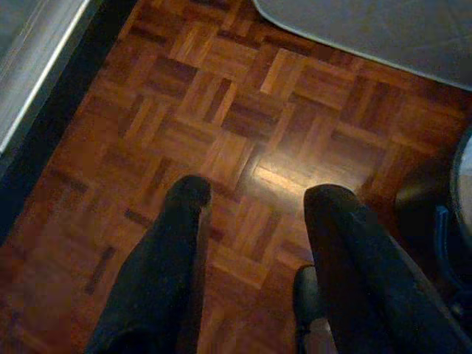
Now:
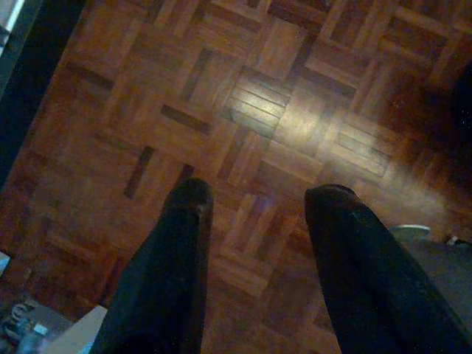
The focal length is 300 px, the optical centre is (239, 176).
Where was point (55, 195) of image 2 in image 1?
[24, 289]
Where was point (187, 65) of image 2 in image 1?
[149, 173]
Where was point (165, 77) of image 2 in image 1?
[129, 183]
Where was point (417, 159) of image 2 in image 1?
hidden
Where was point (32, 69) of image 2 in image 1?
[17, 178]
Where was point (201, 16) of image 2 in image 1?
[163, 131]
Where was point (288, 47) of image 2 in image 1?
[238, 158]
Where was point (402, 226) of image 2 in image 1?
hidden
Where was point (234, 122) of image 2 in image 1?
hidden
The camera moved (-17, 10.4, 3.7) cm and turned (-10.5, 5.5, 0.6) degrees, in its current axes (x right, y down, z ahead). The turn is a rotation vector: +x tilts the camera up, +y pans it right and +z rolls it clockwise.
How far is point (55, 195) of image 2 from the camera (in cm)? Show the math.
Match in image 1: (24, 289)
Lens distortion: small
Without the rotation = (24, 289) rotated by (10.5, -5.5, -0.6) degrees = (-9, 238)
Parallax in x = -9 - 55 = -64 px
Pixels from centre = -9 - 239 = -248 px
Depth = (focal length * move right - pixels from centre * move ahead) / parallax = (300 * (-17) - (-248) * 3.7) / (-64) = (-5100 - (-917.6)) / (-64) = -4182.4 / (-64) = 65.3 cm
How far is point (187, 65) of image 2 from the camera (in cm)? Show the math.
Match in image 1: (149, 173)
Lens distortion: small
Without the rotation = (149, 173) rotated by (10.5, -5.5, -0.6) degrees = (114, 117)
Parallax in x = 114 - 187 = -73 px
Pixels from centre = 114 - 239 = -125 px
Depth = (focal length * move right - pixels from centre * move ahead) / parallax = (300 * (-17) - (-125) * 3.7) / (-73) = (-5100 - (-462.5)) / (-73) = -4637.5 / (-73) = 63.5 cm
